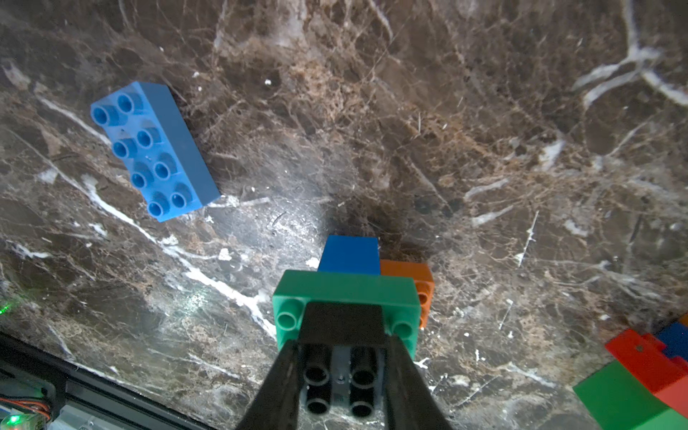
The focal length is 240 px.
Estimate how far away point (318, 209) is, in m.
0.151
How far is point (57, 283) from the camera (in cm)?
19.4
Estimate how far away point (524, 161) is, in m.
0.131
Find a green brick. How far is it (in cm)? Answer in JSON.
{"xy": [347, 294], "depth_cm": 10.4}
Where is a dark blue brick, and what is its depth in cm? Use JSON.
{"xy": [350, 255], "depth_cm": 13.5}
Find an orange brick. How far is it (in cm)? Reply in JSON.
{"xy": [410, 270], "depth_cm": 14.9}
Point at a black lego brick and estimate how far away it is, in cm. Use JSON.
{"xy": [339, 376], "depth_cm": 8.8}
